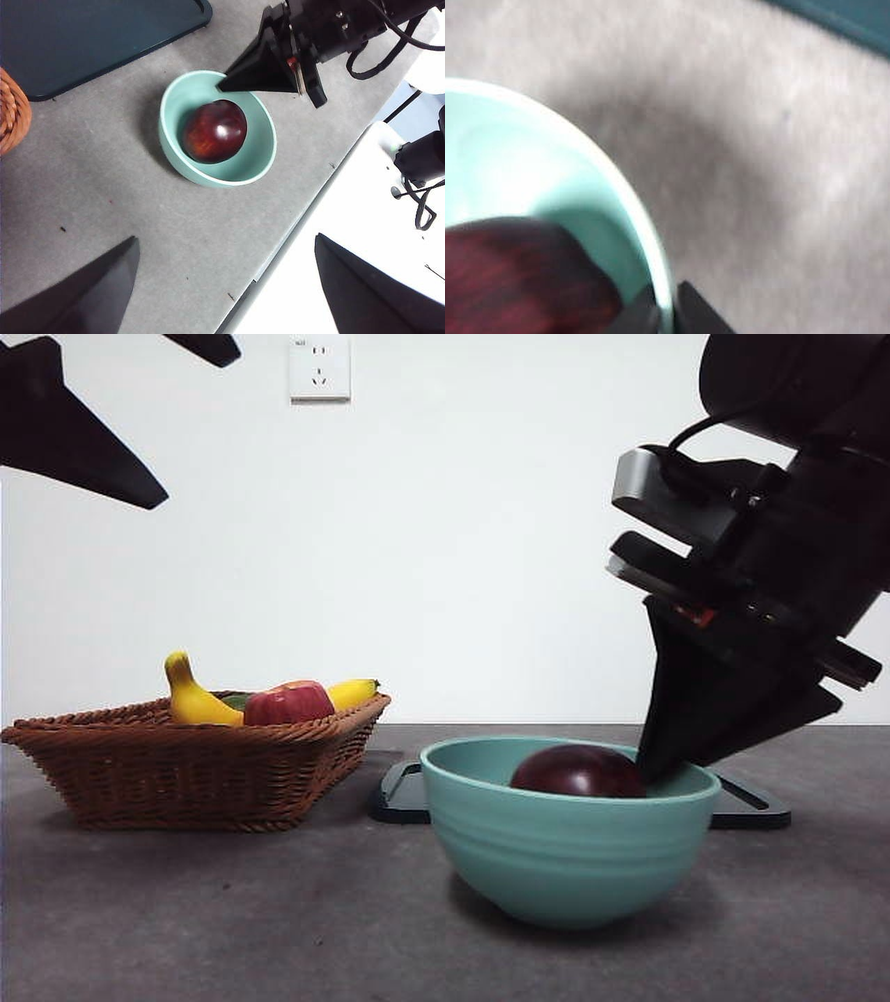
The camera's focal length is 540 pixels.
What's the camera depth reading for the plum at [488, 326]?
I'd estimate 11.7cm.

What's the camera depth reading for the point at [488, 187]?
I'd estimate 16.4cm.

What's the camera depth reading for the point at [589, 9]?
I'd estimate 19.3cm.

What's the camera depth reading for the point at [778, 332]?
I'd estimate 15.9cm.

